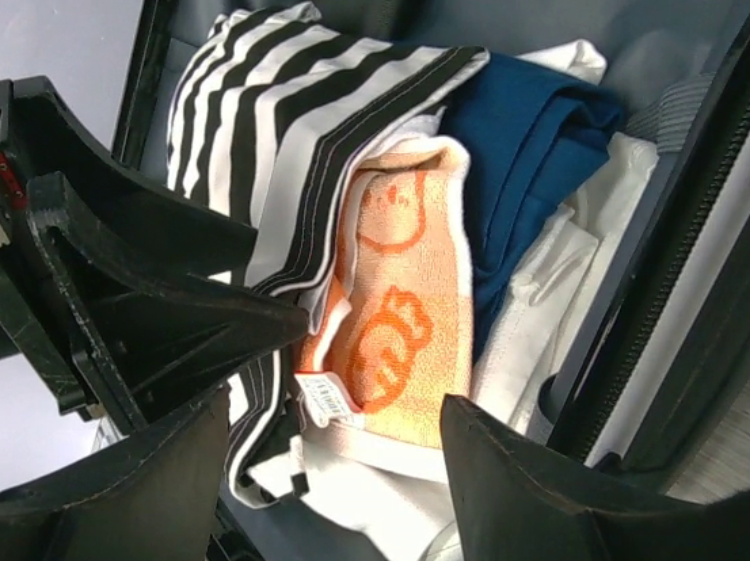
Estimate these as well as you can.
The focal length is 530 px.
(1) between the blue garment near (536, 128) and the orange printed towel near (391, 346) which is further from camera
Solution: orange printed towel
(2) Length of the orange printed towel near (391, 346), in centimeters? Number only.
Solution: 14.8
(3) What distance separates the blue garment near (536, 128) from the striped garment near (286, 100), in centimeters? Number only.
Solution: 11.2
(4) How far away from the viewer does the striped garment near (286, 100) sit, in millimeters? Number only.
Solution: 240
